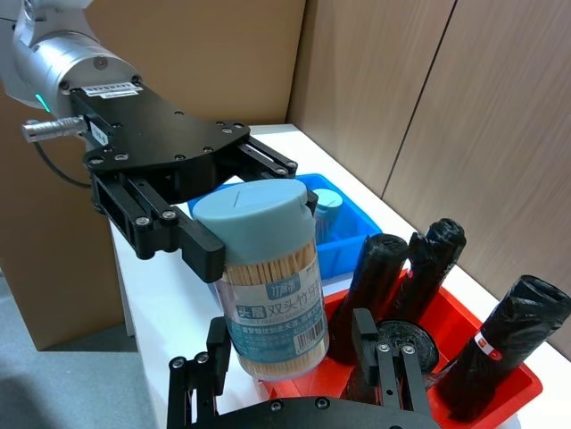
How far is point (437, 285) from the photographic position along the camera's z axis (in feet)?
1.288

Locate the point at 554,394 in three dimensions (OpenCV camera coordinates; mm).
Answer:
(323, 214, 417)

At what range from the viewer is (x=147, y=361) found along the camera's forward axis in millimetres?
365

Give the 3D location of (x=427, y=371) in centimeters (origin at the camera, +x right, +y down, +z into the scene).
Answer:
(9.2, 10.0, 22.2)

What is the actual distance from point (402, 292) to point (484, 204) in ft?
0.738

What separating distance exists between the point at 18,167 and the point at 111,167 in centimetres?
70.4

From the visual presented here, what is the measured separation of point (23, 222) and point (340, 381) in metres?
0.747

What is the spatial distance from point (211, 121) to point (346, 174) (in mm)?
606

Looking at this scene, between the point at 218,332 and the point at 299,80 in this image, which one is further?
the point at 299,80

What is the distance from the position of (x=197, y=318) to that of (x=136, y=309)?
0.072 meters

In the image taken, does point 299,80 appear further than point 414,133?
Yes

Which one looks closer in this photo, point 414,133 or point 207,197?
point 207,197

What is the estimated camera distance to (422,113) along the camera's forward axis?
598 mm

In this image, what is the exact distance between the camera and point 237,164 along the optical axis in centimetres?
19.8

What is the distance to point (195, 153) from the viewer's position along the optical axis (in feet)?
0.562

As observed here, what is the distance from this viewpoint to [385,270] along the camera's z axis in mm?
318

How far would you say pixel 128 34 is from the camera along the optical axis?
67.4 cm

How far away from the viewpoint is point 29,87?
9.11 inches

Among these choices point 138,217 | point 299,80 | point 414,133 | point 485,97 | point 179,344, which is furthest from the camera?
point 299,80

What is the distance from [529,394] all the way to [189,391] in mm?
347

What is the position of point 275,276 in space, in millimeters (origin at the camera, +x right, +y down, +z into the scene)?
(-3, 25, 143)

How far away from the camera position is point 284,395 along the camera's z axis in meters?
0.293

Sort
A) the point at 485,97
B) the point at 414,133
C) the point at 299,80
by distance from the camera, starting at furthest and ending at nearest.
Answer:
the point at 299,80, the point at 414,133, the point at 485,97
